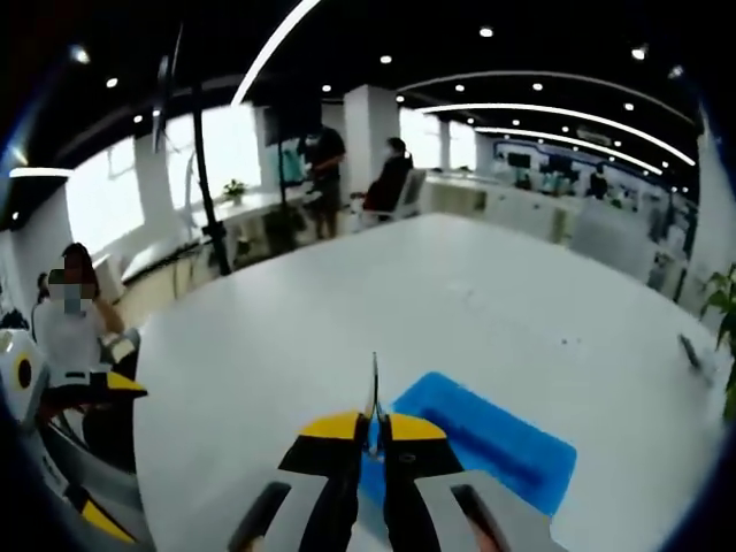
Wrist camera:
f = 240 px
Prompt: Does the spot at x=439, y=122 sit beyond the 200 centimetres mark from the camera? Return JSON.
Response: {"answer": true}

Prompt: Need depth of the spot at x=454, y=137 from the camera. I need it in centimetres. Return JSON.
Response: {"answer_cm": 452.8}

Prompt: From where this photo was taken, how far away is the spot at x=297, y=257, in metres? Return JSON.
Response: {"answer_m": 0.650}

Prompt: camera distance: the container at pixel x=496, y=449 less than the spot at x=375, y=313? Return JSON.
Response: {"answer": true}

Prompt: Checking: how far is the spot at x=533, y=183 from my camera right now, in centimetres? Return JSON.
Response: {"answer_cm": 365.4}

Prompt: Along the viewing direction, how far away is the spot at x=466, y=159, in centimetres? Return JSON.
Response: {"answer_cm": 485.0}

